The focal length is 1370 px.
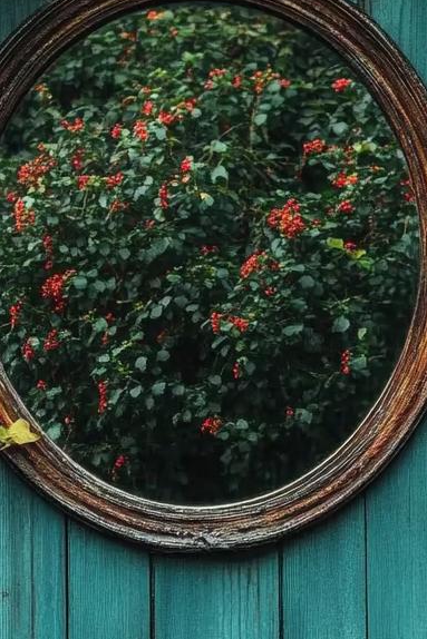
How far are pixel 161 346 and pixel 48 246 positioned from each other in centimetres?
24

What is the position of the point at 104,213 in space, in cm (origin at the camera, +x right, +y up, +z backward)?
(-17, 17, -220)

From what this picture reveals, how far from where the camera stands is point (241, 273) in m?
2.19

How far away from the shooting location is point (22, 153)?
2.23 m

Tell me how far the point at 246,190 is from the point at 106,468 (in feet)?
1.63

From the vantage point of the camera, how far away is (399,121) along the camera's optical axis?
7.20 ft

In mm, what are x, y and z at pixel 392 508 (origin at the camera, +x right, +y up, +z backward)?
(286, -301, -2171)

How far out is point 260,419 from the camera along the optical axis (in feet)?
7.12

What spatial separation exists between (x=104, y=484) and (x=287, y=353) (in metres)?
0.36

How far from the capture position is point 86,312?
2200mm

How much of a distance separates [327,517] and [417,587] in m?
0.18

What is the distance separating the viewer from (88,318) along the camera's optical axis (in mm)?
2199

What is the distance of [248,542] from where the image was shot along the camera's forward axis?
2.14 m

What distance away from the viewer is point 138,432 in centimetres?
219

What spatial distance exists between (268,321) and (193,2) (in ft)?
1.74

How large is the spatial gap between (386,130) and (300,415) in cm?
48

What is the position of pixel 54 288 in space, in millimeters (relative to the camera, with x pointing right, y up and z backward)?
(-257, 49, -2213)

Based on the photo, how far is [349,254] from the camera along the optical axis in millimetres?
2186
